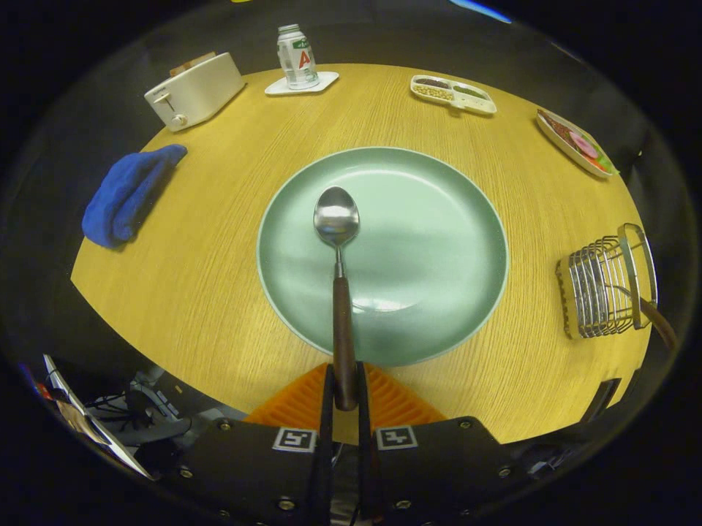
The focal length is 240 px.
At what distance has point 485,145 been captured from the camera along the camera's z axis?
0.842ft

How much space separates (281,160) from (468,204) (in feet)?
0.709

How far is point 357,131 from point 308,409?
331 mm

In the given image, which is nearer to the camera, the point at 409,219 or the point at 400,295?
the point at 400,295

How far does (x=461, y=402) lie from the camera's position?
14.8cm

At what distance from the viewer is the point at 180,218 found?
0.239 metres

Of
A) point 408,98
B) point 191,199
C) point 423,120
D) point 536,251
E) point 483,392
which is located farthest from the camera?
point 408,98

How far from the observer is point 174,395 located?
46.1cm

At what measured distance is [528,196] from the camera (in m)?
0.220

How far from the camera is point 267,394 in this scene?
0.526 feet

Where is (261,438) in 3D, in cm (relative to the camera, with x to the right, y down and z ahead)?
(-3.0, 6.8, 5.5)

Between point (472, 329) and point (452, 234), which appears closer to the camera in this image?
point (472, 329)

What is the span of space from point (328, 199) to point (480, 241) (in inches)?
5.57

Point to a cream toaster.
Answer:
(195,91)

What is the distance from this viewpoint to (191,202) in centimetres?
24.7

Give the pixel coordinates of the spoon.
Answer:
(336,220)

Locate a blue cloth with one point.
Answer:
(127, 196)

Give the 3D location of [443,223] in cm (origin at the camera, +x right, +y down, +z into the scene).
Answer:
(8.4, -4.2, 20.5)

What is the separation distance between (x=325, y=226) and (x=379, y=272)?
6.2 cm

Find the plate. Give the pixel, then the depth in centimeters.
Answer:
(423, 241), 20.0 centimeters

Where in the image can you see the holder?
[601, 288]

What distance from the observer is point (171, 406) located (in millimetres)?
449

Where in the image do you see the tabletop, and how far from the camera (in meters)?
(218, 256), 0.212 meters
